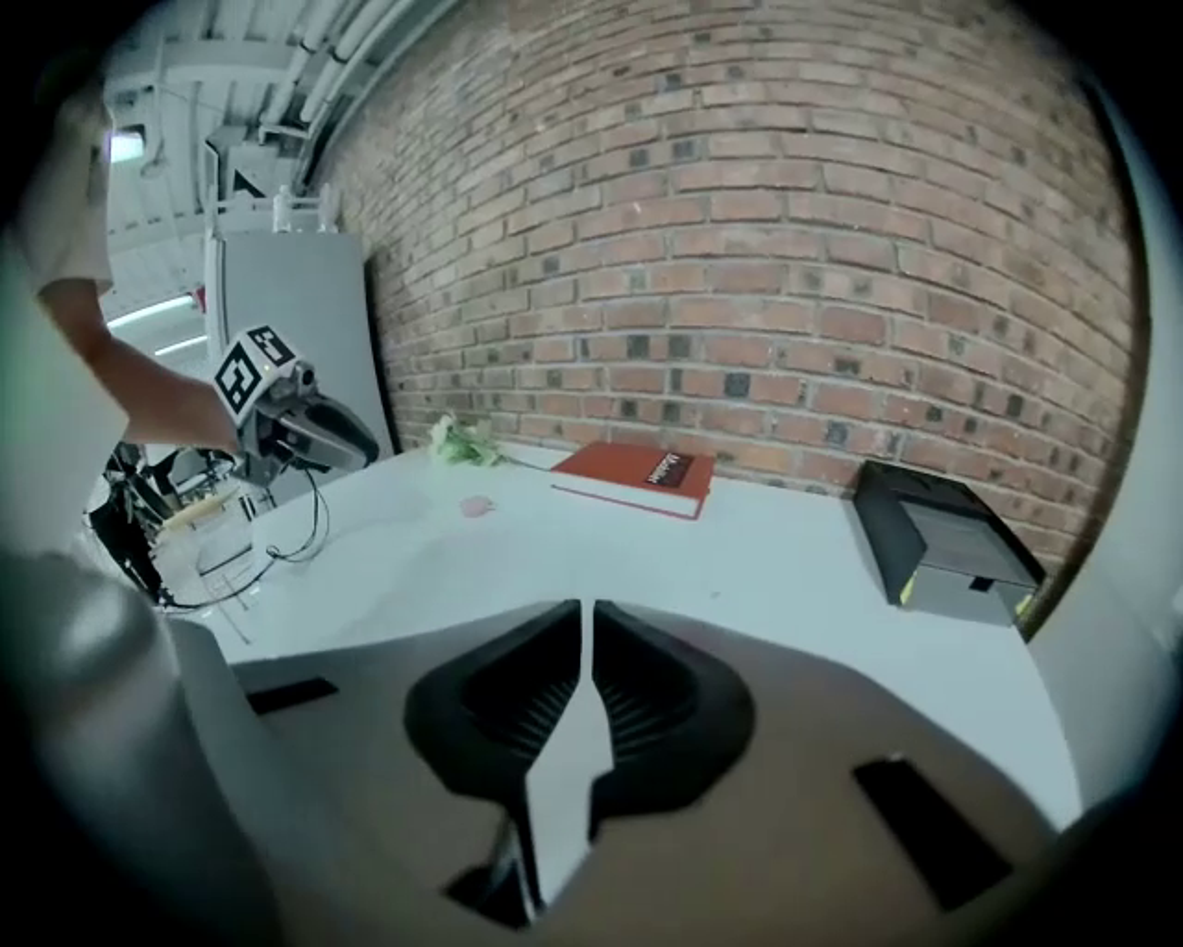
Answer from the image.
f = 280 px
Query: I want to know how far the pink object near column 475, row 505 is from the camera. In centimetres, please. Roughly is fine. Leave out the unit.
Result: 43
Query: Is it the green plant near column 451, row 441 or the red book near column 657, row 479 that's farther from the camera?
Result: green plant
